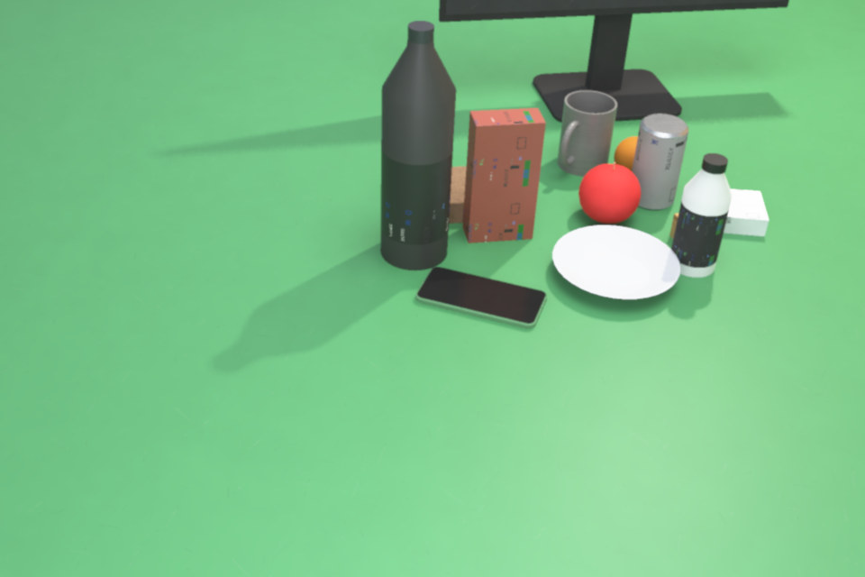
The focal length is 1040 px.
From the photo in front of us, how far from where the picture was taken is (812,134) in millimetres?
1665

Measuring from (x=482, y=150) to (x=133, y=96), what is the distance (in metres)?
0.68

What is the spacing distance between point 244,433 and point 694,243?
610mm

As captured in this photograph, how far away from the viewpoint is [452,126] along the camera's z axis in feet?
4.06

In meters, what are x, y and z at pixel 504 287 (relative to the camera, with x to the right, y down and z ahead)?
(0.089, -0.002, 1.292)

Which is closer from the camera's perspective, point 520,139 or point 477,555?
point 477,555

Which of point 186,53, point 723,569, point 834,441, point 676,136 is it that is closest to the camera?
point 723,569

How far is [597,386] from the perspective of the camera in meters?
1.16

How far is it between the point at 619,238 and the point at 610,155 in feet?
0.82

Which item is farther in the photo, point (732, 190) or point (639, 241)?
point (732, 190)

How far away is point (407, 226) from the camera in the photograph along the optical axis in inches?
50.69

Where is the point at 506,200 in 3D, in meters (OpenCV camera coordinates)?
(0.097, -0.114, 1.349)

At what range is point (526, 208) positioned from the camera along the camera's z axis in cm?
136.2

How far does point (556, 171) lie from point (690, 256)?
0.29m

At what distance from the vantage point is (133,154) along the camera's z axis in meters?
1.53

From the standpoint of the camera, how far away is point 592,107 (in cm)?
154.4

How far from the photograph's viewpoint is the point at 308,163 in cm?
153.3
